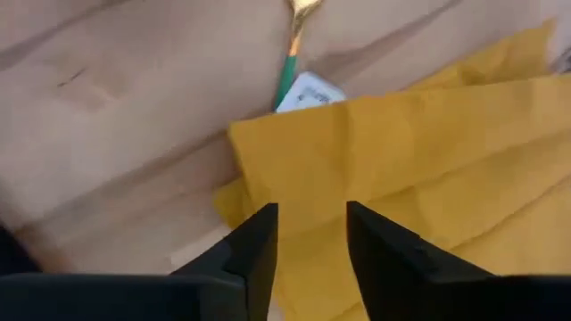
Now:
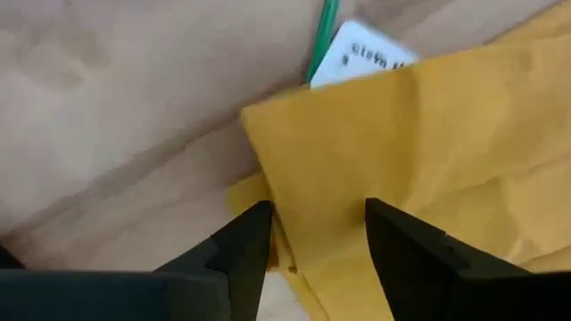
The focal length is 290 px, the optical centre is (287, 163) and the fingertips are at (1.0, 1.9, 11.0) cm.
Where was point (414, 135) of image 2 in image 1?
[350, 150]
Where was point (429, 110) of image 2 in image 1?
[359, 134]
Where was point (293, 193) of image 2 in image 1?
[267, 195]
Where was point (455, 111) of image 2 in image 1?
[377, 135]
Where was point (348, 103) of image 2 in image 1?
[303, 127]
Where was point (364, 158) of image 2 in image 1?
[315, 165]
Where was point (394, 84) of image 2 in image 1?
[335, 115]
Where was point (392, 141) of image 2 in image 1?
[334, 155]
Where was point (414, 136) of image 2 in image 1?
[350, 151]
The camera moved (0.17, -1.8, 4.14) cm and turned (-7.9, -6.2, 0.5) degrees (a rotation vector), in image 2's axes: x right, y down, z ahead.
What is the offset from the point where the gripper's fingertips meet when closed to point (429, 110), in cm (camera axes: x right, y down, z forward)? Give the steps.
In image 1: (359, 134)
Lens distortion: small
Without the rotation = (359, 134) rotated by (7.9, 6.2, -0.5) degrees = (395, 90)
Parallax in x = 395 - 429 = -34 px
Pixels from centre = 395 - 287 = 108 px
Depth = (focal length * move right - pixels from centre * move ahead) / parallax = (290 * 0.17 - 108 * 4.14) / (-34) = (49.3 - 447.12) / (-34) = -397.82 / (-34) = 11.7 cm
Right of the camera = (x - centre x) * depth / focal length = (429 - 287) * 11.7 / 290 = 5.7 cm
Down from the camera = (y - centre y) * depth / focal length = (110 - 163) * 11.7 / 290 = -2.1 cm
Offset = (right, down, depth) - fingertips = (5.7, -2.1, 11.7) - (1.0, 1.9, 11.0) = (4.7, -4.0, 0.7) cm
Would closing now pinch that exact spot? no
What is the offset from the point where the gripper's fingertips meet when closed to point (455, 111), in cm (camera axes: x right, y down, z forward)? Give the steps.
In image 1: (377, 135)
Lens distortion: small
Without the rotation = (377, 135) rotated by (7.9, 6.2, -0.5) degrees = (415, 91)
Parallax in x = 415 - 455 = -40 px
Pixels from centre = 415 - 287 = 128 px
Depth = (focal length * move right - pixels from centre * move ahead) / parallax = (290 * 0.17 - 128 * 4.14) / (-40) = (49.3 - 529.92) / (-40) = -480.62 / (-40) = 12.0 cm
Right of the camera = (x - centre x) * depth / focal length = (455 - 287) * 12.0 / 290 = 7.0 cm
Down from the camera = (y - centre y) * depth / focal length = (111 - 163) * 12.0 / 290 = -2.2 cm
Offset = (right, down, depth) - fingertips = (7.0, -2.2, 12.0) - (1.0, 1.9, 11.0) = (6.0, -4.1, 1.0) cm
Would closing now pinch that exact spot? no
